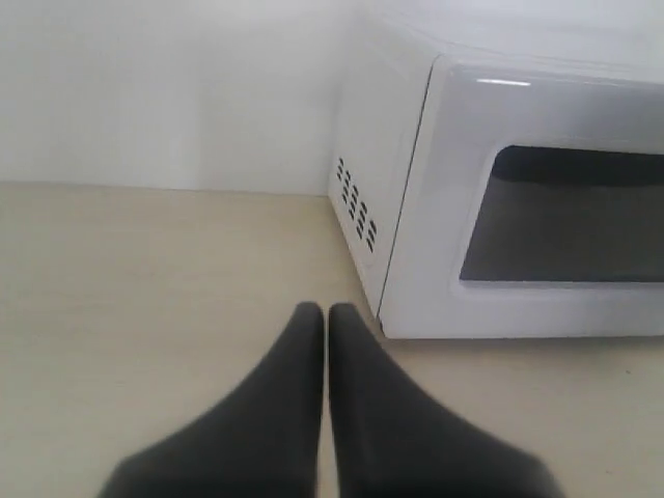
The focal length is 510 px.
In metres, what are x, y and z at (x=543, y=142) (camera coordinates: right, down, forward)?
(0.154, -0.060, 0.371)

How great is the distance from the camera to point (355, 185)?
0.568 m

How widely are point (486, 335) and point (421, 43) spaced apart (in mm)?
261

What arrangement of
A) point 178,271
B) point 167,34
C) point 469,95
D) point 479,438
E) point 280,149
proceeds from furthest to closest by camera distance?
1. point 280,149
2. point 167,34
3. point 178,271
4. point 469,95
5. point 479,438

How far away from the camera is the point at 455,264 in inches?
16.49

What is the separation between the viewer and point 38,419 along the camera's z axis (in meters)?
0.357

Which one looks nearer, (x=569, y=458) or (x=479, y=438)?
(x=479, y=438)

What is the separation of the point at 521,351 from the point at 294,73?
414 mm

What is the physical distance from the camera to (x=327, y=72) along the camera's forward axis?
64.6cm

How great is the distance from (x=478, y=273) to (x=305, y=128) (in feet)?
1.105

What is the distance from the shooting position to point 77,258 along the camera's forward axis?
534 mm

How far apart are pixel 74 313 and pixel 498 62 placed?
0.404 m

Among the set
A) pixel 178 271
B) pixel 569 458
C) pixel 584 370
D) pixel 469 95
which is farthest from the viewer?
pixel 178 271

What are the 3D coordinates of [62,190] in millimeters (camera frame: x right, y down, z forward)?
(-344, -46, 663)

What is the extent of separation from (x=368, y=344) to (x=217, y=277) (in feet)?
1.504

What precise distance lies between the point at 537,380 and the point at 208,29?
1.677 feet

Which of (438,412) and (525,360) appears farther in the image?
(525,360)

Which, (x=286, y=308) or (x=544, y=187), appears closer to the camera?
(x=544, y=187)

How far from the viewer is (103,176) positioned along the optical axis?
679 mm

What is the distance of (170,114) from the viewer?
647 millimetres

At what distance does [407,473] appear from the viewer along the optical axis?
0.051m

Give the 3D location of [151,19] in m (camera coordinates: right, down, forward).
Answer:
(-0.204, -0.236, 0.589)

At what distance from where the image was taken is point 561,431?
40.0 centimetres
